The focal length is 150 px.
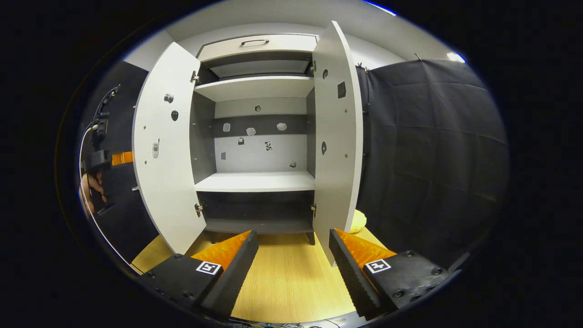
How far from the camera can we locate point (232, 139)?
707mm

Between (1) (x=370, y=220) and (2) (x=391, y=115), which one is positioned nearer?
(2) (x=391, y=115)

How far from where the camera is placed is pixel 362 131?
0.227 metres

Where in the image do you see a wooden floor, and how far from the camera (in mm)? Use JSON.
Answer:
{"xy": [282, 278], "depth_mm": 361}

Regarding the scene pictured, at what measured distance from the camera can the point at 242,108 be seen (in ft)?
2.231

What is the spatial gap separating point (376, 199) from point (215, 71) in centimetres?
147.8

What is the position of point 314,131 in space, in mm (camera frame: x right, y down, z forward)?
(90, -166, 575)

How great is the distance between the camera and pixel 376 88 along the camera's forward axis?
3.036 ft

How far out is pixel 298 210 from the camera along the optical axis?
0.700 metres

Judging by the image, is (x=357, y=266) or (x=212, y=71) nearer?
(x=357, y=266)

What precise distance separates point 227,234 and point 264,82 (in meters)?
0.799

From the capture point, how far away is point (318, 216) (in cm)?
47.3

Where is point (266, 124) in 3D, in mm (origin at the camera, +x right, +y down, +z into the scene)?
(-133, -254, 714)

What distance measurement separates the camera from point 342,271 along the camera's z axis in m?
0.084

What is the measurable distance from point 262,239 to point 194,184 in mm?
410

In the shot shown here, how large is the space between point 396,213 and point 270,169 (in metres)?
1.001

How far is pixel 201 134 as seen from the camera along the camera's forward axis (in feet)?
1.797

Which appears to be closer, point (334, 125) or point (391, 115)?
point (334, 125)

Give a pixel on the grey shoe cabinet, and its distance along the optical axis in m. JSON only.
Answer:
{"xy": [255, 182], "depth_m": 0.564}

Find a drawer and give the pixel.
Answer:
[257, 43]
